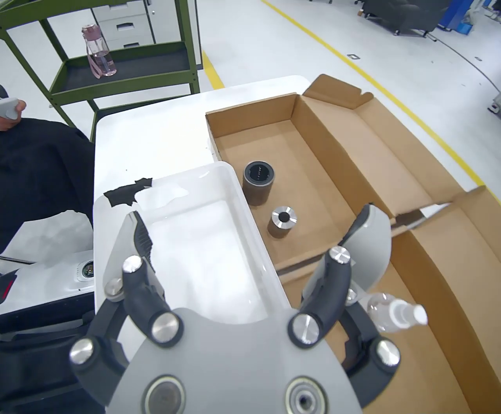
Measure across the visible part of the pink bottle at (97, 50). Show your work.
Actual size ≈ 10.4 cm
Opposite edges: (86, 55), (108, 47)
Size in the image = √((108 - 86)² + (55 - 47)²) = 23 px
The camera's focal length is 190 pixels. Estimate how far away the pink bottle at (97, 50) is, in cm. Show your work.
Distance = focal length · actual size / size in the image = 190 · 10.4 / 23 = 85.9 cm
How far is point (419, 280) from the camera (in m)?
0.254
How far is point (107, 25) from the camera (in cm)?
121.1
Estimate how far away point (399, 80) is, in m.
1.624
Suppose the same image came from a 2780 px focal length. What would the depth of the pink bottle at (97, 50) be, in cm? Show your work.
Distance = focal length · actual size / size in the image = 2780 · 10.4 / 23 = 1257.0 cm
